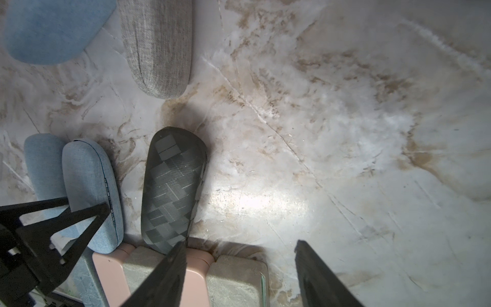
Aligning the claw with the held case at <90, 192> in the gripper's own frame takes 0.191 m left and 0.049 m down.
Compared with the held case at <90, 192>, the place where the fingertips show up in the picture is lower.
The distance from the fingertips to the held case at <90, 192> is 0.225 m.
